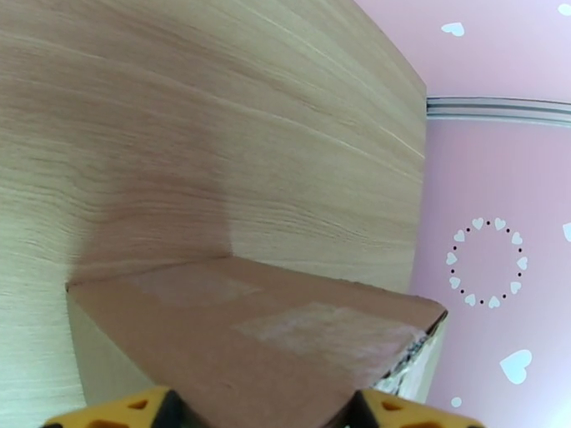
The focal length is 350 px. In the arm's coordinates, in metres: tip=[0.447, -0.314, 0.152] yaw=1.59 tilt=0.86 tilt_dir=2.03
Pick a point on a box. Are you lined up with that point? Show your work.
Box: at (256, 347)
Spot straight below the gripper: (269, 404)
Error right in the image ≈ 0.019 m, after correcting for the viewing angle (in raw pixels, the point is left of the landing spot)
Error up in the image ≈ 0.004 m
Image right, in the arm's axes = (cos(yaw), sin(yaw)) = (cos(1.59), sin(1.59)) = (-0.019, 1.000)
Image up, in the arm's axes = (-sin(yaw), cos(yaw)) = (-1.000, -0.019)
Move = error right × image right + error up × image up = 0.019 × (-0.019, 1.000) + 0.004 × (-1.000, -0.019) = (-0.004, 0.019) m
New position = tip + move = (0.447, -0.314) + (-0.004, 0.019) = (0.443, -0.295) m
Distance to move = √((-0.004)² + 0.019²) = 0.019 m
Lined up (within 0.02 m)? 0.019 < 0.02, so yes
